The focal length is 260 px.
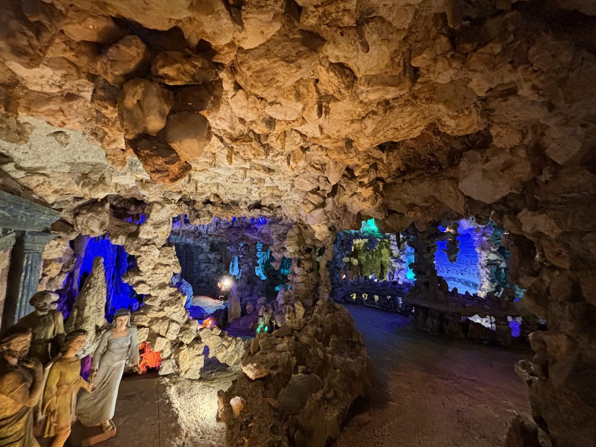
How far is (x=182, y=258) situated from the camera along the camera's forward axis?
1877cm

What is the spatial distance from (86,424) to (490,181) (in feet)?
24.6

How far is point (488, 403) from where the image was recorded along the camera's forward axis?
5.45 metres

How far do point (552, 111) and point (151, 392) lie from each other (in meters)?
8.43

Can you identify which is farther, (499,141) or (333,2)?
(499,141)

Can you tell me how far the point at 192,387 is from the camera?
6.60 meters

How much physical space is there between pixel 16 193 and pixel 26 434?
11.1 feet

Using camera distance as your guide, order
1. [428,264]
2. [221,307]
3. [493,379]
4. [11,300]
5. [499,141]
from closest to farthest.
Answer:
[499,141] < [11,300] < [493,379] < [428,264] < [221,307]

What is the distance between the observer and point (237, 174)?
5.06 metres

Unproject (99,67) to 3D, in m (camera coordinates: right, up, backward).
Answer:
(-1.27, 1.00, -1.68)

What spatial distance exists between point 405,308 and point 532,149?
10818 millimetres

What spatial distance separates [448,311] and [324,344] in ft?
18.3

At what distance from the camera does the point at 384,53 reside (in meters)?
1.92

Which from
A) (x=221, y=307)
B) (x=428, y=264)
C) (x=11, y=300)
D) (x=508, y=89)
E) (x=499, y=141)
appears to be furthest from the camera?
(x=221, y=307)

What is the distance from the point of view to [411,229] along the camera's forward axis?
11564 millimetres

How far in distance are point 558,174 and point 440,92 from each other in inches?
69.8

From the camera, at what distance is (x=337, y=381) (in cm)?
507

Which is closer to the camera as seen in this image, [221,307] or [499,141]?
[499,141]

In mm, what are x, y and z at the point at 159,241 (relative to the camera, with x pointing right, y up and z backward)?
(-3564, -456, -6840)

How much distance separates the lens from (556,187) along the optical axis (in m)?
2.93

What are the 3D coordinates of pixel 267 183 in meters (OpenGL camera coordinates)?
(-0.64, 0.86, -5.47)

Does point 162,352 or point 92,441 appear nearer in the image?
point 92,441

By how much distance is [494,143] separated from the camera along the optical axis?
3.01 meters
